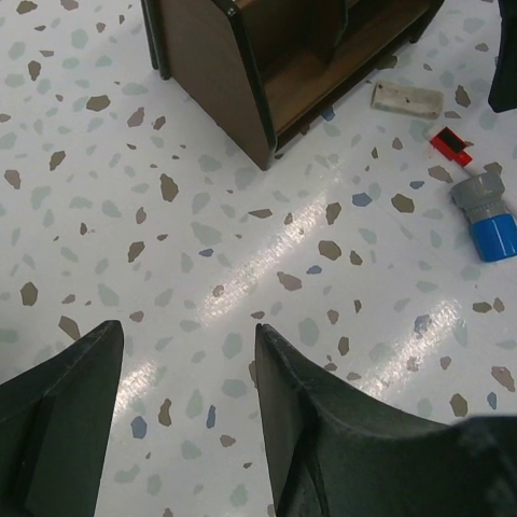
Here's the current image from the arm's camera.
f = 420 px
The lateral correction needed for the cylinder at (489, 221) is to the right.
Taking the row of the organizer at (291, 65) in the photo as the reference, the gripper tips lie below it.
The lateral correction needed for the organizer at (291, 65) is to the right.
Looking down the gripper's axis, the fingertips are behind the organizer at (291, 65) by 23.8 centimeters.
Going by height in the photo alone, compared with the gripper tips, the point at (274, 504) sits lower.
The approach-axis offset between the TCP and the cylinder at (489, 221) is 14.3 centimeters.
